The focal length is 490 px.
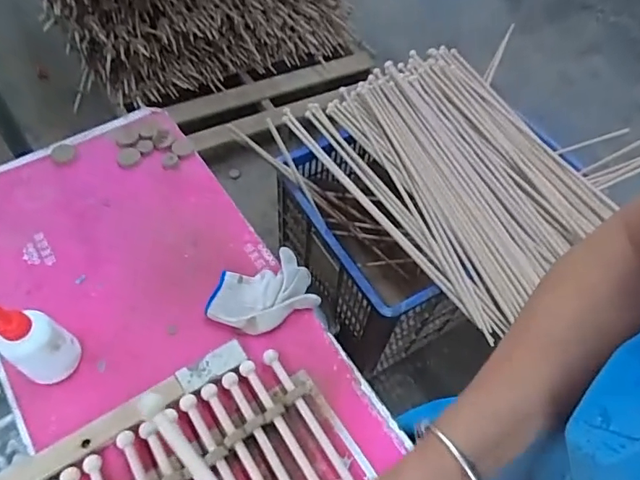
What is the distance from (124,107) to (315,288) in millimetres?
955

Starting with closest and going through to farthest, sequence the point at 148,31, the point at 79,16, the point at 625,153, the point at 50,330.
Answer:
the point at 50,330
the point at 625,153
the point at 79,16
the point at 148,31

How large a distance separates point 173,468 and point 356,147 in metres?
0.834

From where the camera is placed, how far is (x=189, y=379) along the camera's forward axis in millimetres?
575

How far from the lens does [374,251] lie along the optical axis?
1.319 meters

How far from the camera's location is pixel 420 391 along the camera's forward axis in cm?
123.0

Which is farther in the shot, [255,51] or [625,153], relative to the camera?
[255,51]

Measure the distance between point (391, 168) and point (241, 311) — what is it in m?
0.635

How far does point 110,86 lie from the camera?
160.8 centimetres

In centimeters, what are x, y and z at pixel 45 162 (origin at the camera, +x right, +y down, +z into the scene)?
(-42.2, -12.0, 74.8)

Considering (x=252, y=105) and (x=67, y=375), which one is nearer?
(x=67, y=375)

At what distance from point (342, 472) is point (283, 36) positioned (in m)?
1.548

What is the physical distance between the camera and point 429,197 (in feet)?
3.493

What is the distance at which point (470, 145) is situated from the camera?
1135 mm

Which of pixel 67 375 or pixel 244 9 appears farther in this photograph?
pixel 244 9

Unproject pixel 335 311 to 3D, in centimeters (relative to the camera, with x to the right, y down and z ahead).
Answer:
(3.8, 17.2, 117.0)

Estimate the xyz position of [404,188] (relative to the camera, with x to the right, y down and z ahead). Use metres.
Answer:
(0.192, -0.117, 1.103)

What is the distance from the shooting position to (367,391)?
590 millimetres

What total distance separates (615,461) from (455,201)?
0.857 meters

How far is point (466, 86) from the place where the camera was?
1.252 m

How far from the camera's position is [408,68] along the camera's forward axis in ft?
4.044

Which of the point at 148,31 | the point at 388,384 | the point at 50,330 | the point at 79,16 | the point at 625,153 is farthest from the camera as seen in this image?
the point at 148,31

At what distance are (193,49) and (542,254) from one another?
1.296 metres
